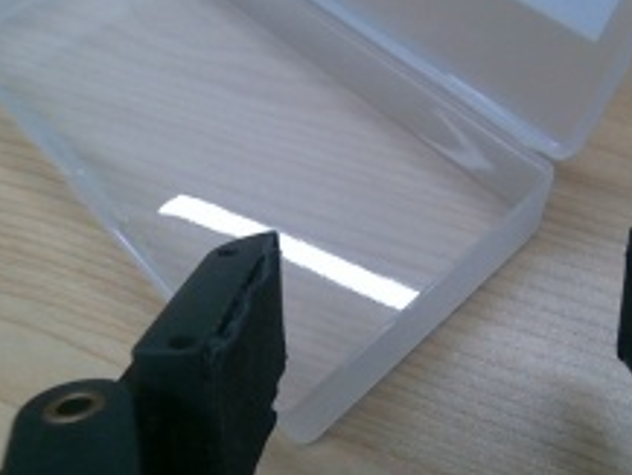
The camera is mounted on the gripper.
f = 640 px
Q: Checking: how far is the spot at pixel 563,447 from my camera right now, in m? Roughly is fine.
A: 0.11 meters
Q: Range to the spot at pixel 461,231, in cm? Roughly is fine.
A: 14 centimeters
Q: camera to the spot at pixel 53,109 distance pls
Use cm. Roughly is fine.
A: 18 centimeters
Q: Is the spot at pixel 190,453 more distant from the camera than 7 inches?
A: no
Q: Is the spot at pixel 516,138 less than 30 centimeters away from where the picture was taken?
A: yes
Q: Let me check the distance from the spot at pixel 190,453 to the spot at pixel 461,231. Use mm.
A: 87 millimeters
